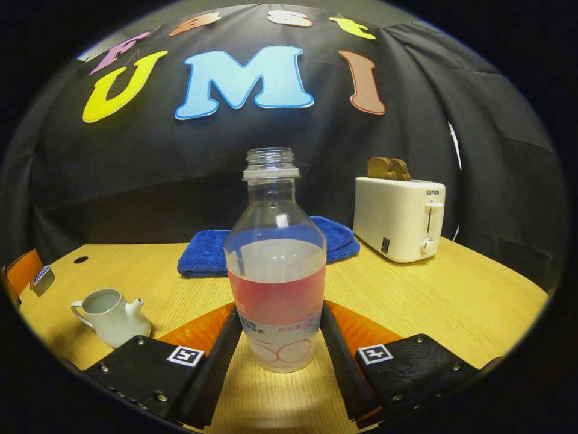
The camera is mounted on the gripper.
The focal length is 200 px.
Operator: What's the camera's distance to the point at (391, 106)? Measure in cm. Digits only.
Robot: 48.6
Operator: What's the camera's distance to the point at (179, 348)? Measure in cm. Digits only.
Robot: 6.0
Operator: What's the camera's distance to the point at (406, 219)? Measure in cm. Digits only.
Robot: 28.3
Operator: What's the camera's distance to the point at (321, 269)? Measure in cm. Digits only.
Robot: 9.8
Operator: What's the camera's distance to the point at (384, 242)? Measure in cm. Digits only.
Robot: 33.5
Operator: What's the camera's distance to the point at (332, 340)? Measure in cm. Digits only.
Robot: 9.0
